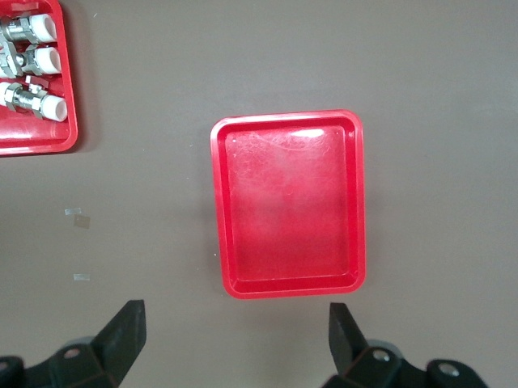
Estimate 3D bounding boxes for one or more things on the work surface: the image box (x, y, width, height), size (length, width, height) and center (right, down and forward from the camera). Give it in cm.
red plastic tray: [211, 110, 155, 188], [32.7, 26.2, 3.1], [5.8, 2.3, 57.0] cm

